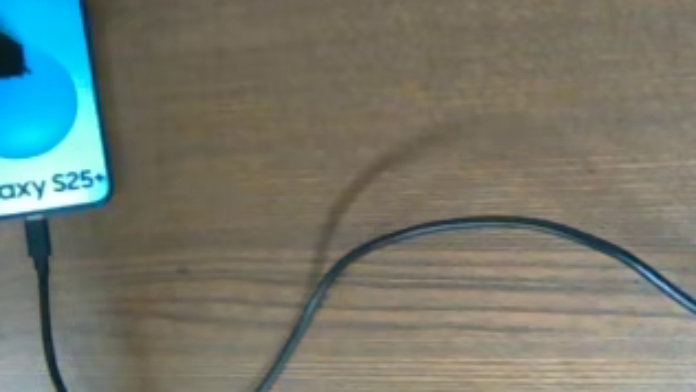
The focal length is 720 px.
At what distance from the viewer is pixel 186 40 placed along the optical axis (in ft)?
1.163

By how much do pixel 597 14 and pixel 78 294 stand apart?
288 mm

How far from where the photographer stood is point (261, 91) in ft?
1.134

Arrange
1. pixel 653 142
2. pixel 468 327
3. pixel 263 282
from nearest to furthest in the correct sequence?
pixel 653 142, pixel 468 327, pixel 263 282

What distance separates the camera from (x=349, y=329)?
13.37 inches

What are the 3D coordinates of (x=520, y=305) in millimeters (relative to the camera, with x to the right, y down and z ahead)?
(78, 49, 319)

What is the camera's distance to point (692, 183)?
0.298m

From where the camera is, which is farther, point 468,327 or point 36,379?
point 36,379

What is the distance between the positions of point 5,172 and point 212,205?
3.91 inches

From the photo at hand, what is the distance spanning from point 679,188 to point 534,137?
0.214ft

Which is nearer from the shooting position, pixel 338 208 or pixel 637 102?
pixel 637 102

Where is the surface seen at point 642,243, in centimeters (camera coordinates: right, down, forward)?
(12.8, 2.0, 30.4)

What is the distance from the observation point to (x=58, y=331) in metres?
0.380

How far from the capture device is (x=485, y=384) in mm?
324

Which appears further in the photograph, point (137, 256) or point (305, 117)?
point (137, 256)

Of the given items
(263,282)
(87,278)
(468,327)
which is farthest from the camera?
(87,278)

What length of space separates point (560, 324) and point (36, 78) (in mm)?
272

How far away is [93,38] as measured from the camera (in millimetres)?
367

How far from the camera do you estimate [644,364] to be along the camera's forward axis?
0.306 metres

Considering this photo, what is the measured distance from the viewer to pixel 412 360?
0.332 meters

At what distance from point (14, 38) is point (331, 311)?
200 millimetres

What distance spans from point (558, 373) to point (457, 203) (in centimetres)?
8.8

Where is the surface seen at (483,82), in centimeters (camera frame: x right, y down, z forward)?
(6.1, -5.1, 31.9)
